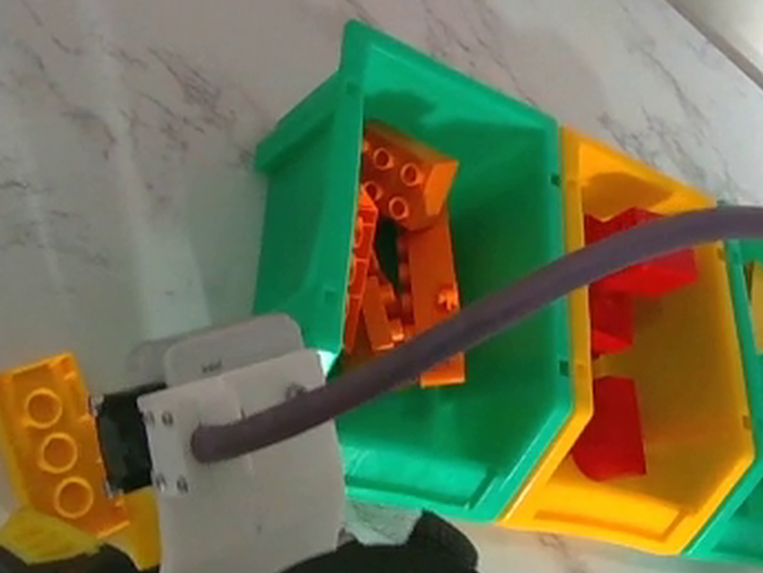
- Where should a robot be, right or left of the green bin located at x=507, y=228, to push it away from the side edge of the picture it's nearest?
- right
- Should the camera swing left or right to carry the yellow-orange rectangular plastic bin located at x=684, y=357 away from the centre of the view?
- left
